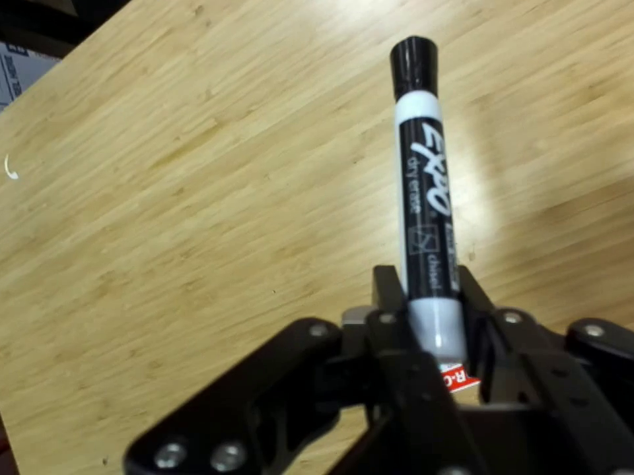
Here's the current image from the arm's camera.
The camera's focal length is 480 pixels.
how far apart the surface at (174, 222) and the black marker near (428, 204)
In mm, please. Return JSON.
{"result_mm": 272}
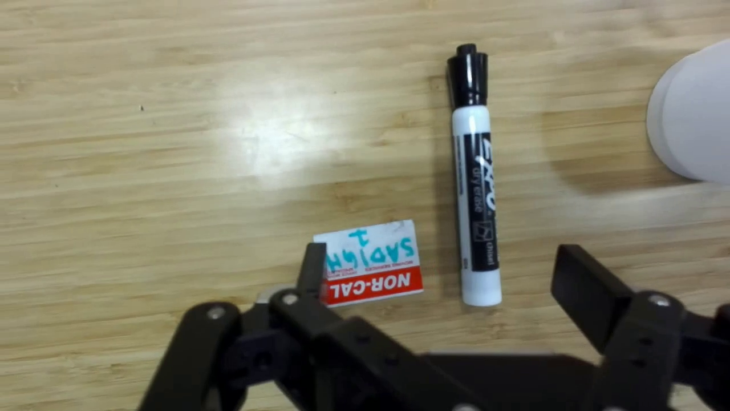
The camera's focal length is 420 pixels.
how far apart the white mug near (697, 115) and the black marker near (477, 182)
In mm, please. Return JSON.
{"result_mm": 96}
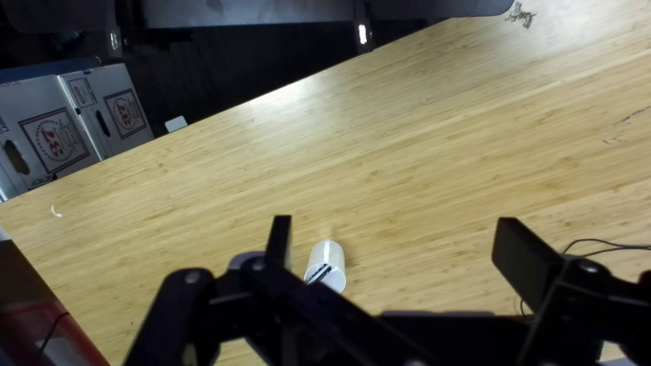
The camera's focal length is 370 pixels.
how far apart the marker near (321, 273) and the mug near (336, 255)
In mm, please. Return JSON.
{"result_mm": 44}
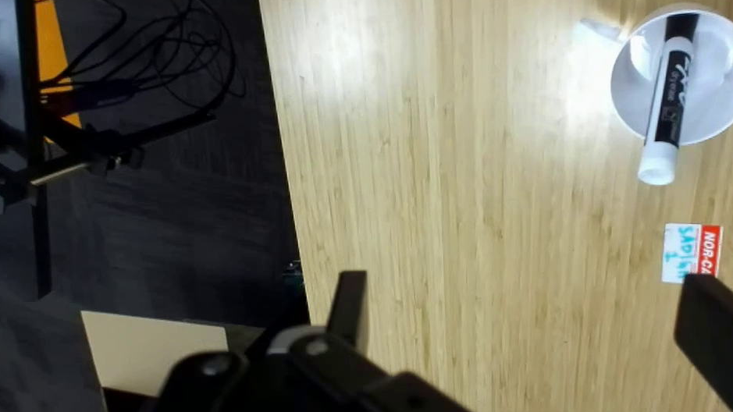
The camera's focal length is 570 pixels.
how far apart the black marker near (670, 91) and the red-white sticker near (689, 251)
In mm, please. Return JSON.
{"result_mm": 161}
